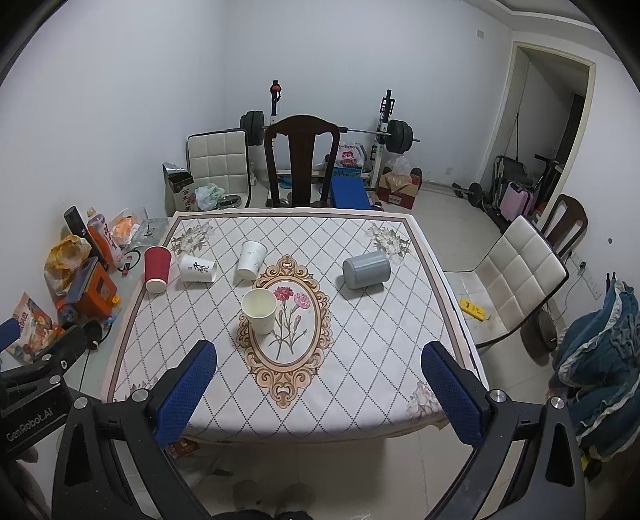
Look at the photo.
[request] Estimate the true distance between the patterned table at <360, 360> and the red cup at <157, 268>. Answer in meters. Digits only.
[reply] 0.546
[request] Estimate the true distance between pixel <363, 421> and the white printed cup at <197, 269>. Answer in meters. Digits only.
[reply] 0.507
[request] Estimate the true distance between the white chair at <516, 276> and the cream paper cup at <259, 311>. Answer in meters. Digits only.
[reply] 1.069
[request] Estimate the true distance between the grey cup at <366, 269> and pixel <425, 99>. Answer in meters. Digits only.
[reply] 2.320
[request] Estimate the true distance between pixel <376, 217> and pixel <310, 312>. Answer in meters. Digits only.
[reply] 0.459
